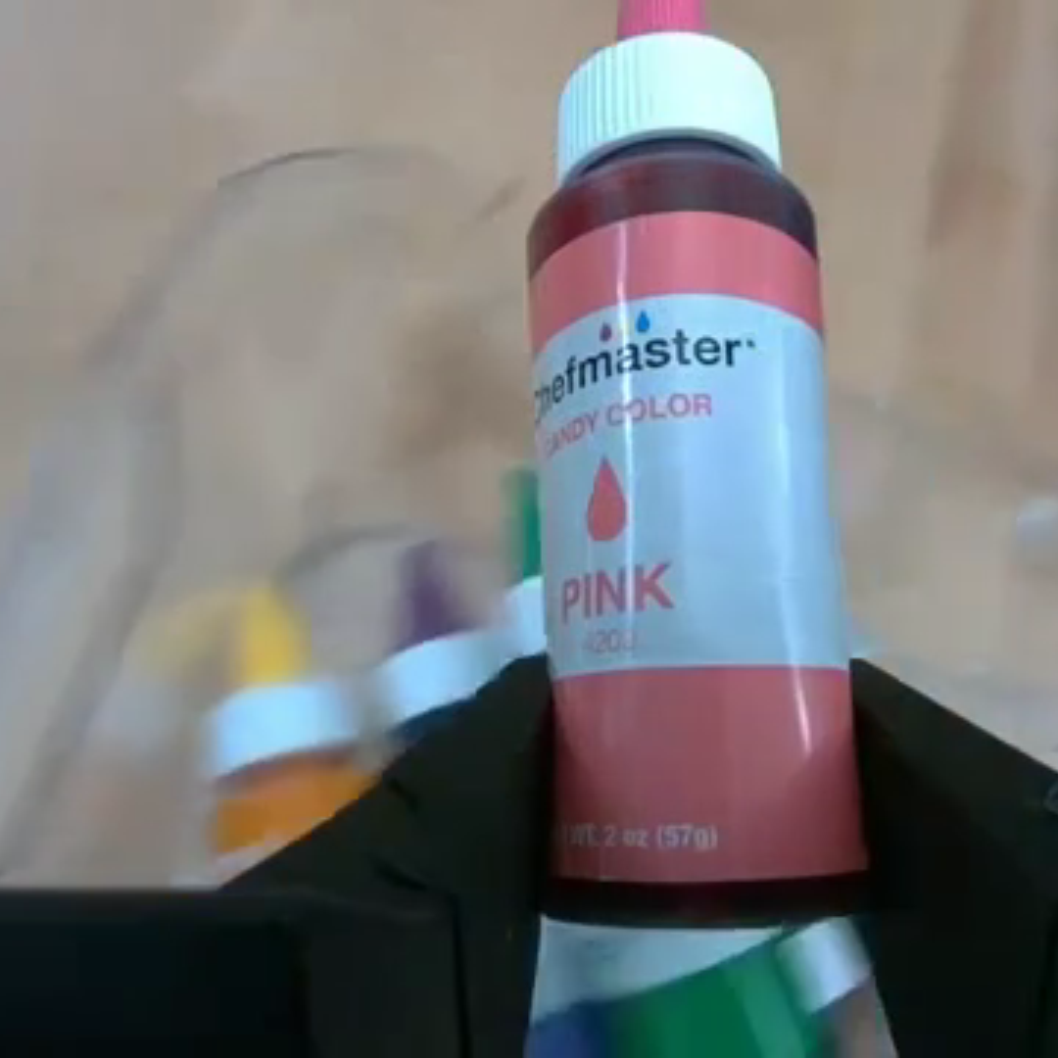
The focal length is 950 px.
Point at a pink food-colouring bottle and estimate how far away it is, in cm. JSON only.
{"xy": [706, 803], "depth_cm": 8.3}
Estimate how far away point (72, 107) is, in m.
0.269
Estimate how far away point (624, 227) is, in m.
0.098
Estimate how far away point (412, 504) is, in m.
0.251
